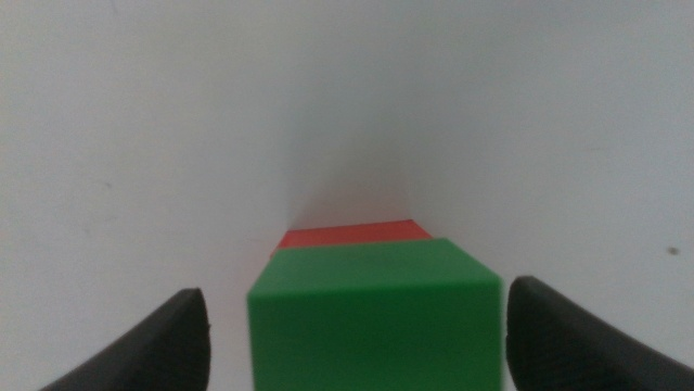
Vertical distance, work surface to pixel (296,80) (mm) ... 0
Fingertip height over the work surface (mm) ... 67
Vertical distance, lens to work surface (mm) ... 183
